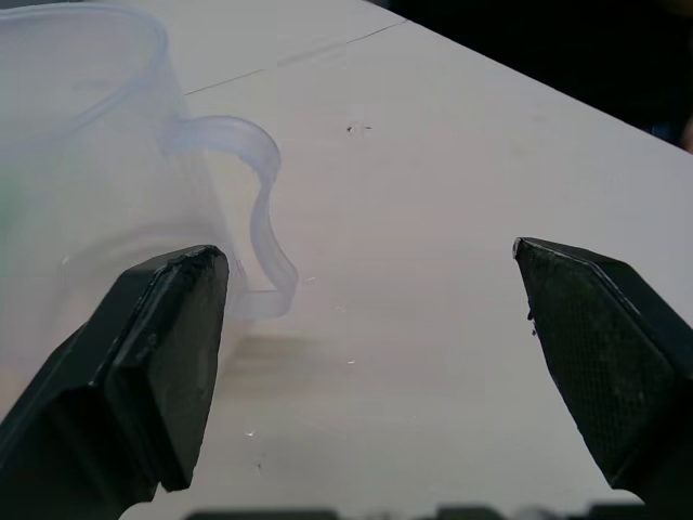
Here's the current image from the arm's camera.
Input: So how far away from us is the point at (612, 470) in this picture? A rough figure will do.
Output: Maybe 7 cm.
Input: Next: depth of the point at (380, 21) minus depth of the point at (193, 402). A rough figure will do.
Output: The point at (380, 21) is farther by 35 cm.
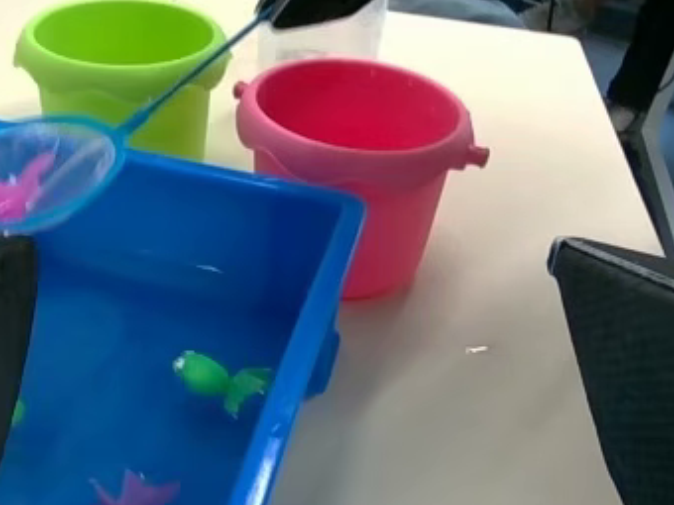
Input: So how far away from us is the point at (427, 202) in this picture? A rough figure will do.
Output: Maybe 37 cm.
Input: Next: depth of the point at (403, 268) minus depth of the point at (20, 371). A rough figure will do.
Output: The point at (403, 268) is farther by 31 cm.
